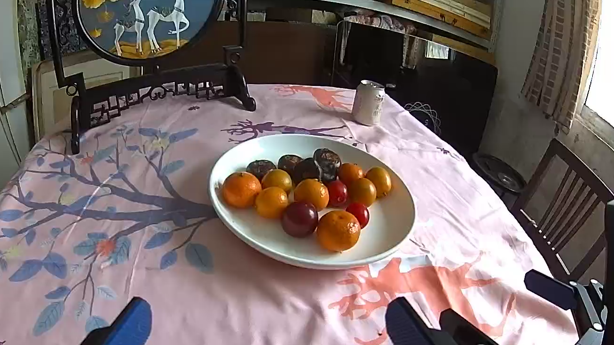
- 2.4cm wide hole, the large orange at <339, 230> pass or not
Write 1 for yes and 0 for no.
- 0
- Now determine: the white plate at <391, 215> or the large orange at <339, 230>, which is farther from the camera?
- the white plate
